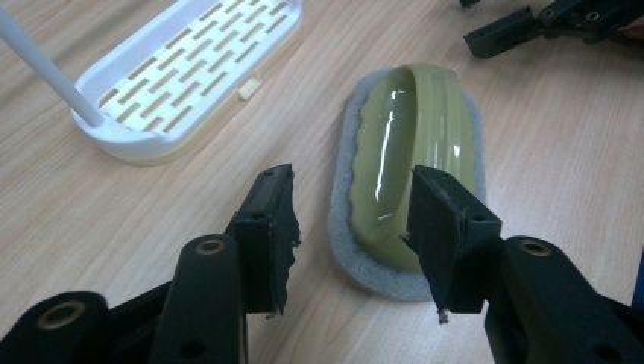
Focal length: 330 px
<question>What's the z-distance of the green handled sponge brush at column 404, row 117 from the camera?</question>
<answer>roughly 16.6 centimetres</answer>
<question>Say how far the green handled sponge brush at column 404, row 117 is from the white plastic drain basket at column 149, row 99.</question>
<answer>roughly 14.8 centimetres</answer>
